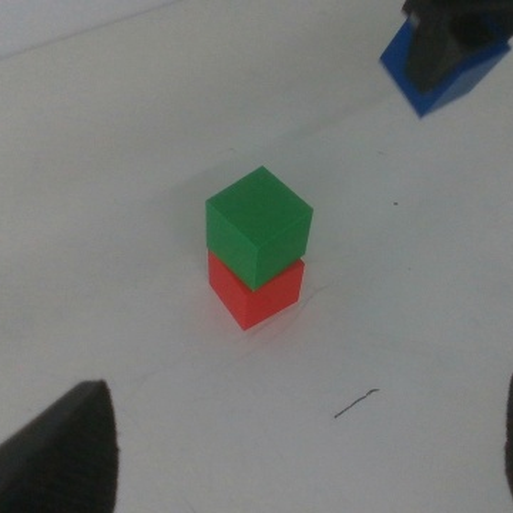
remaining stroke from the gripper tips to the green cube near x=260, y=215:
293 mm
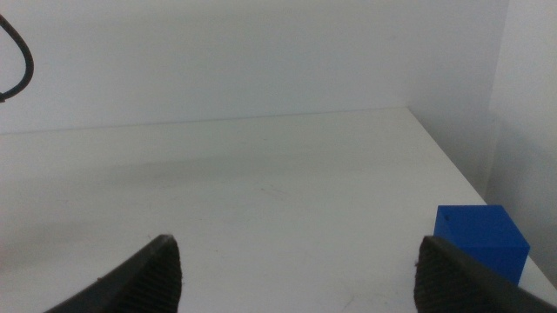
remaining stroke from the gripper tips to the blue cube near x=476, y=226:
161 mm
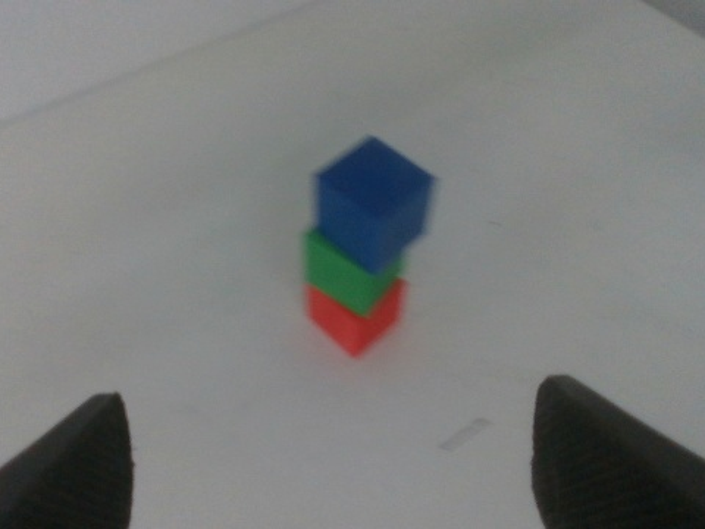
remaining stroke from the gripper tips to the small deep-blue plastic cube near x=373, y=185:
273 mm
